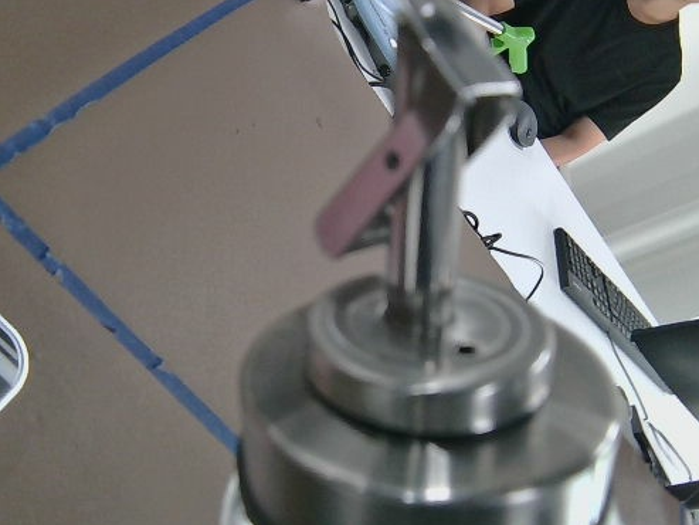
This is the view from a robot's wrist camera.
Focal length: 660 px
Question: Could you estimate how far the surface at [339, 155] is from the camera? In meters, please.
Answer: 0.566 metres

Question: What distance is the surface at [672, 427] from the camera at? In meters, please.
Answer: 1.298 metres

Question: How far from the camera would you say the surface at [308, 410] is? In meters, please.
Answer: 0.161 metres

Question: Tell me how far into the scene the surface at [416, 29] sits, measured from the camera. In meters, please.
Answer: 0.158 metres

Question: Tell me the distance from the viewpoint to the surface at [90, 156]. In meters, please.
Answer: 0.365 metres

